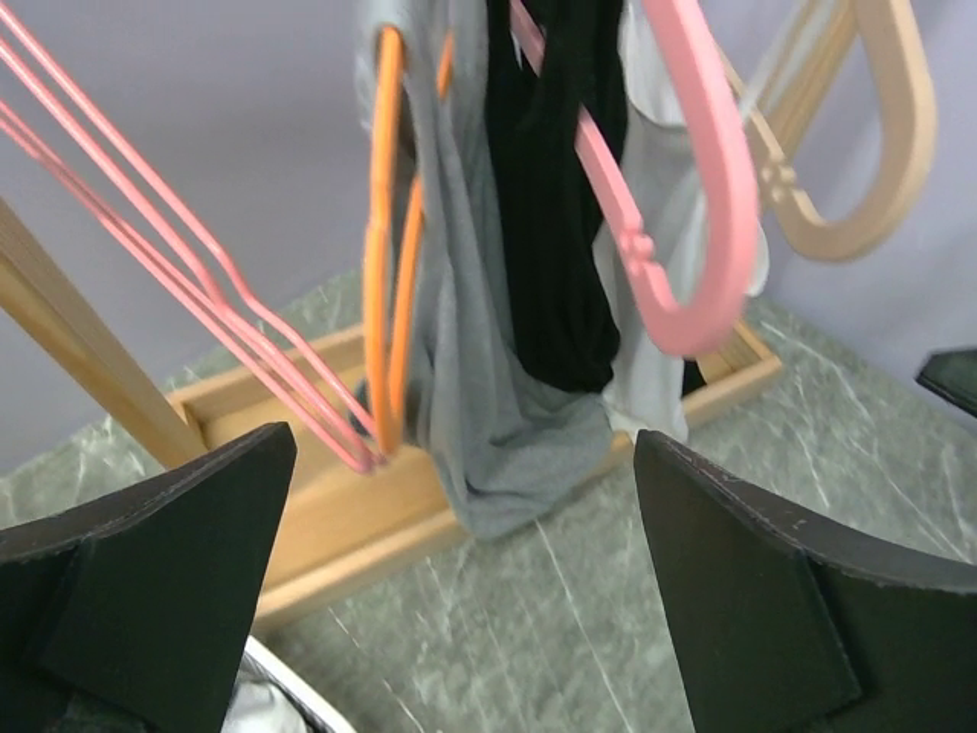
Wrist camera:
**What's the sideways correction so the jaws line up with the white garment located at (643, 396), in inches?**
Right: 5.5in

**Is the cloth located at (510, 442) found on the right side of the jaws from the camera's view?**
Yes

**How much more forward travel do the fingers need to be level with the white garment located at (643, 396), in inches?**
About 9.2in

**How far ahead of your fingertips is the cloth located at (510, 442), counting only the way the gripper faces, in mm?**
About 200mm

